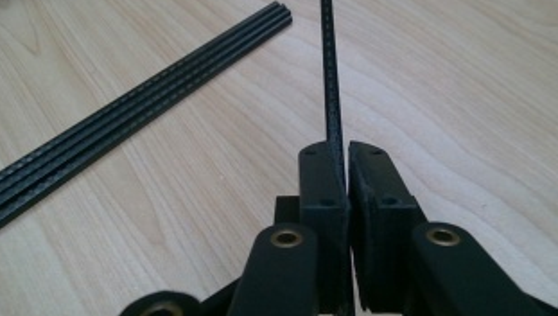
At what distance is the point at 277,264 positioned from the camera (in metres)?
0.063

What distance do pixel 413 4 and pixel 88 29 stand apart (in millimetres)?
191

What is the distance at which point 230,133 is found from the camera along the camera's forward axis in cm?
19.5

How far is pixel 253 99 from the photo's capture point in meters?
0.202

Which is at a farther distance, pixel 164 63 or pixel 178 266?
pixel 164 63

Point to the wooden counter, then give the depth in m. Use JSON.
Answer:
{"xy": [508, 65], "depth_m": 0.196}

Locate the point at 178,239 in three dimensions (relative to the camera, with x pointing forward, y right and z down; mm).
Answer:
(176, -44, 36)

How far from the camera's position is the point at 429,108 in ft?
0.624

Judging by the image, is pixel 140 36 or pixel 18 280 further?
pixel 140 36

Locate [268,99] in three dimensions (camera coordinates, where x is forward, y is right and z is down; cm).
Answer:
(20.2, -0.5, -3.0)

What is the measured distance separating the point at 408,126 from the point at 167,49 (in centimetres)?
13.8

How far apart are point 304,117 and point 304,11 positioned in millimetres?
71

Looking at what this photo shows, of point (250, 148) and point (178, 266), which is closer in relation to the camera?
point (178, 266)

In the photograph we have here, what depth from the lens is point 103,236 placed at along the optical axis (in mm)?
180

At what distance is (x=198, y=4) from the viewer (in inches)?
9.23

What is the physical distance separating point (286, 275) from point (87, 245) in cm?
14.7

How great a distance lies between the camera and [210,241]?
0.571 feet

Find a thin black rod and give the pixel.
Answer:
(327, 47)

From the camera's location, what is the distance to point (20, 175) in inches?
7.60
